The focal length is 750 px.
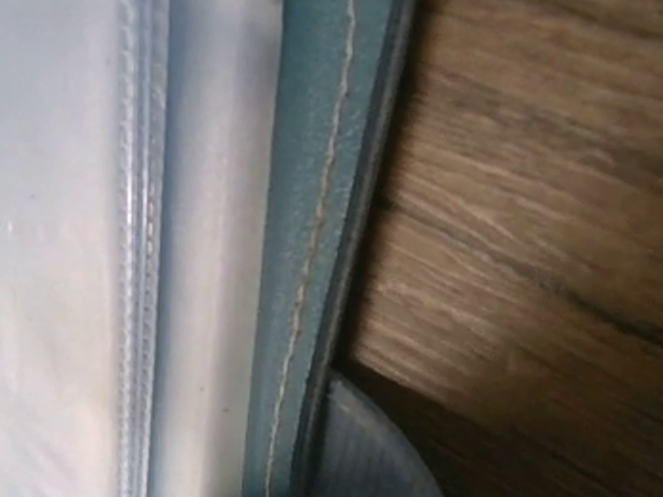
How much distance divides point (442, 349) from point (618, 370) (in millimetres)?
15

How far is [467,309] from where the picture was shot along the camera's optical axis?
0.226 ft

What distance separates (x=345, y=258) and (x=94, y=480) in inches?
1.86

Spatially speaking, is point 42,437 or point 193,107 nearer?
point 193,107

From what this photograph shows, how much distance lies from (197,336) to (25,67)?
0.032m

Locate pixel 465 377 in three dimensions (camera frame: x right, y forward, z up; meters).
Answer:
(0.012, 0.071, -0.012)

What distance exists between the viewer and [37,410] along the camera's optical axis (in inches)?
3.64

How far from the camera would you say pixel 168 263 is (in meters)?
0.074

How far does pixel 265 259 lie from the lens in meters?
0.073

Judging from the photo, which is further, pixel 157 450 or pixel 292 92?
pixel 157 450

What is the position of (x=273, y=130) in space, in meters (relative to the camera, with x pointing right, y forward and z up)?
(-0.005, 0.067, 0.010)

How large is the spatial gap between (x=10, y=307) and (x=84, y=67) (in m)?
0.036

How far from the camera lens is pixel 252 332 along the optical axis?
76mm

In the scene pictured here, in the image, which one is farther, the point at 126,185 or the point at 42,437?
the point at 42,437

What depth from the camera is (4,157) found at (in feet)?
0.253

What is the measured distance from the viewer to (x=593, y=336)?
0.064 m

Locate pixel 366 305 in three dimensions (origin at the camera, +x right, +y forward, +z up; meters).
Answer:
(0.003, 0.075, -0.006)

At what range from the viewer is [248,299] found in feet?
0.244

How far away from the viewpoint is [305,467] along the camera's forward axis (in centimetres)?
8.4

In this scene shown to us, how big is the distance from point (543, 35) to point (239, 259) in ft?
0.107

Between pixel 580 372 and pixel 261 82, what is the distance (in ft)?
0.119
